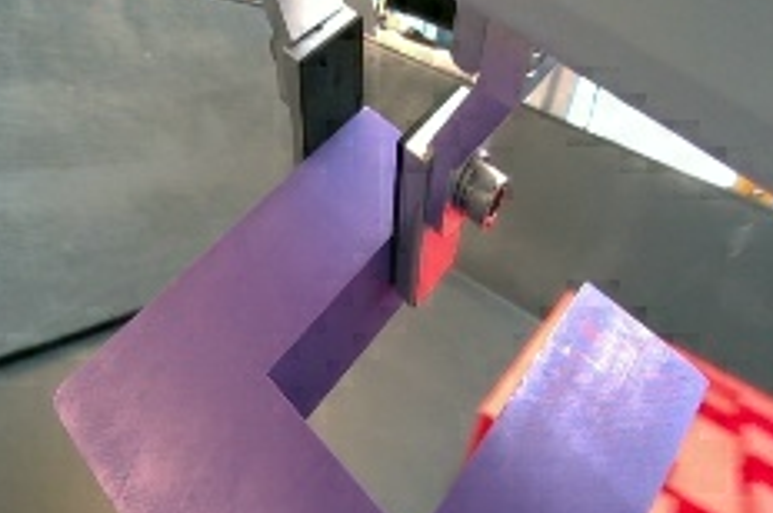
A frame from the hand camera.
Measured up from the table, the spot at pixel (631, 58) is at 18.6 cm.
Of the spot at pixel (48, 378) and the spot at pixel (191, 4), the spot at pixel (191, 4) is higher.
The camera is 18.4 cm above the table.
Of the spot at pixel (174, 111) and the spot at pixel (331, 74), the spot at pixel (331, 74) is higher.
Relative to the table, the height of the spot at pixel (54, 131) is 7.4 cm.
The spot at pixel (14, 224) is 4.4 cm above the table.
